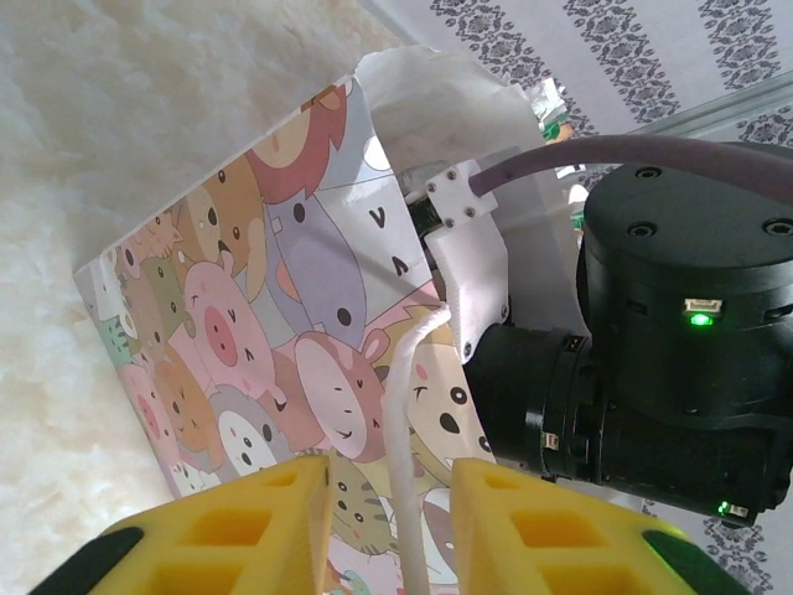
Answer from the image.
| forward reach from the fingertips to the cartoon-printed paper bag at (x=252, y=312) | 4.0 in |
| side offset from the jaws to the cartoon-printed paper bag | left: 2.2 in |
